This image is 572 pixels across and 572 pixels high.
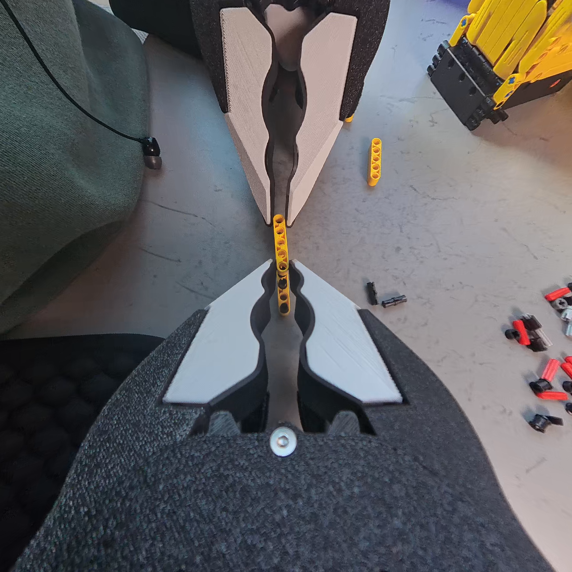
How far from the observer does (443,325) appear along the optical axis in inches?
6.43

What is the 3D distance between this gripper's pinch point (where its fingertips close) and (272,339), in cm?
5.1

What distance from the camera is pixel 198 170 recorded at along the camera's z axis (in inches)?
7.51

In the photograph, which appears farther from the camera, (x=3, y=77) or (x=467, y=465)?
(x=3, y=77)

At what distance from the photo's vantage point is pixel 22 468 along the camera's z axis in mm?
118

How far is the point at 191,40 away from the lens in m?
0.213

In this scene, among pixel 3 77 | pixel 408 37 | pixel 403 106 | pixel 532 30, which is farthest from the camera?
pixel 408 37

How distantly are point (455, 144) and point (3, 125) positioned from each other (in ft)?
0.952

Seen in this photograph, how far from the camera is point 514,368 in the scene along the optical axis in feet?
0.514

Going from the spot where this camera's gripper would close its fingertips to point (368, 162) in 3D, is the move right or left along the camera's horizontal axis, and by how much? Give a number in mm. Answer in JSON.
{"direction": "right", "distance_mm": 67}

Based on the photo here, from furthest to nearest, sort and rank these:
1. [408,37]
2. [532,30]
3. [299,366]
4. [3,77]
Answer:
[408,37] → [532,30] → [3,77] → [299,366]

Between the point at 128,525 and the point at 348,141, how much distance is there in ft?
0.796

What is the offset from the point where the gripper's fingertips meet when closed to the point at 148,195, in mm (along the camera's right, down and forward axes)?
(-105, -55, 31)

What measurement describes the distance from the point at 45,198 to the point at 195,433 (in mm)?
144

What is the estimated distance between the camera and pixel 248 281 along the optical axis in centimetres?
11.2

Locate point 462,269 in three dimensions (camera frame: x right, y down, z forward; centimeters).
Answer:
(12.8, -1.2, 17.4)

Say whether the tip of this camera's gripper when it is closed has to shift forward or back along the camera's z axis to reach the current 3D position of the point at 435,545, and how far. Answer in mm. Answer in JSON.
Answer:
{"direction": "back", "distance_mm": 114}

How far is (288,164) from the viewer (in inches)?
7.66

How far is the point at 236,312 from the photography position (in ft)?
0.307

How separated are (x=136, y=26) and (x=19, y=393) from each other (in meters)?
0.319

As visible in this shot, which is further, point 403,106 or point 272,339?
point 403,106

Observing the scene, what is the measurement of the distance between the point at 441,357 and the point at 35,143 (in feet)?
0.840

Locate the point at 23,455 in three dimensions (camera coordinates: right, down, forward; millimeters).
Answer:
(-131, 84, 120)

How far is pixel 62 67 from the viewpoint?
0.134 m

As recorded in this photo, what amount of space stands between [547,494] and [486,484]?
0.163m

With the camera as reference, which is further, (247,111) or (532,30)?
(532,30)

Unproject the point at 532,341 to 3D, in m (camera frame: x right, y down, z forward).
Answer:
(0.162, 0.036, 0.157)
